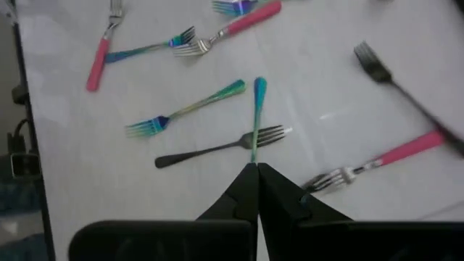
Suppose the slim black fork handle at 167,160 and the teal handle at 259,82 swapped spots. In the image, which side of the slim black fork handle at 167,160 would the teal handle at 259,82 then be on: right or left?
left

Camera's-eye view: which sideways move, left or right, would carry the gripper clear of the dark fork at 271,134?
left

Would choosing the rainbow fork at 150,127 be an error if the request was for whichever of the rainbow fork at 150,127 and the dark fork at 271,134 is further left in the image?
no

If you stood facing the lens, would the rainbow fork at 150,127 be on your right compared to the teal handle at 259,82?
yes

